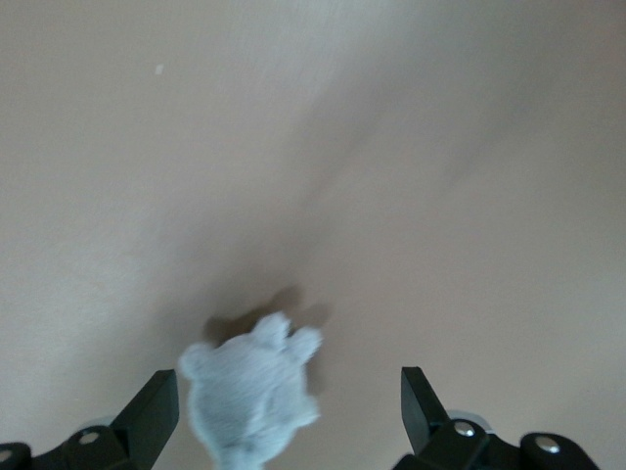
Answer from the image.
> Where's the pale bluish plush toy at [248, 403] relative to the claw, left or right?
Going by the photo, left.
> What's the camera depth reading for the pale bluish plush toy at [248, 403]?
9.5 in from the camera.
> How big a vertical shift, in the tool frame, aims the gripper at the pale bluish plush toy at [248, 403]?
Target offset 2.2 in down.
